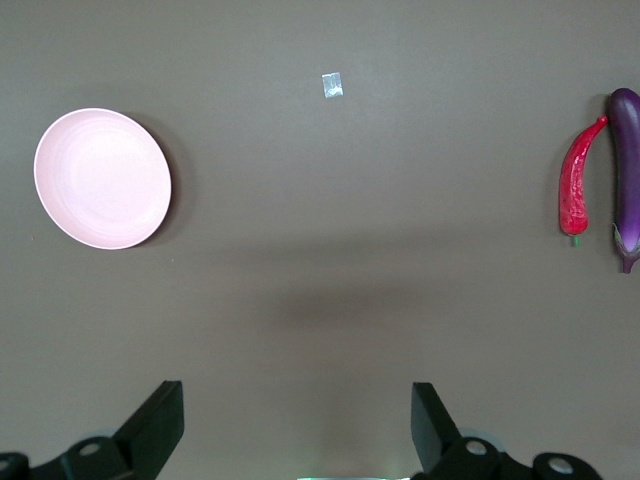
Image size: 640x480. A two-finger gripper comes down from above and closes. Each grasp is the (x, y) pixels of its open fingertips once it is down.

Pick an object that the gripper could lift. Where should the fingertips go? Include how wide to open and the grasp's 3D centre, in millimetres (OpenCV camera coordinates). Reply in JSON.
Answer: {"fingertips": [[88, 101], [99, 139]], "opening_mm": 52, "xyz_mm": [-325, -174, 544]}

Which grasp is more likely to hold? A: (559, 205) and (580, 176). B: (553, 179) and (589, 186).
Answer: B

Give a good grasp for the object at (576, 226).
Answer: [[555, 177], [588, 179]]

